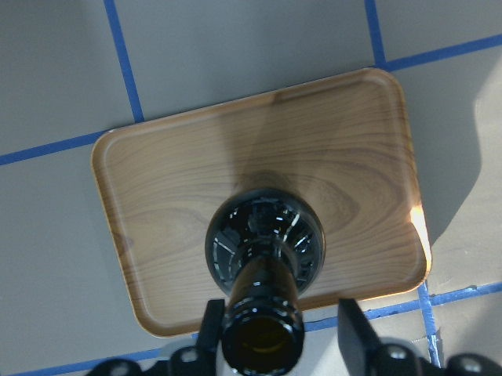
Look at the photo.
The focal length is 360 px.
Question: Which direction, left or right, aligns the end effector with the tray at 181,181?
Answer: left

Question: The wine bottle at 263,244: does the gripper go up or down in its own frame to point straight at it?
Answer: up

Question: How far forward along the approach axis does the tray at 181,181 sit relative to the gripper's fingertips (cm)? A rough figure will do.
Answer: 21

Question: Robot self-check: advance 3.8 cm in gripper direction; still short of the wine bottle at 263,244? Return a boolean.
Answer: False

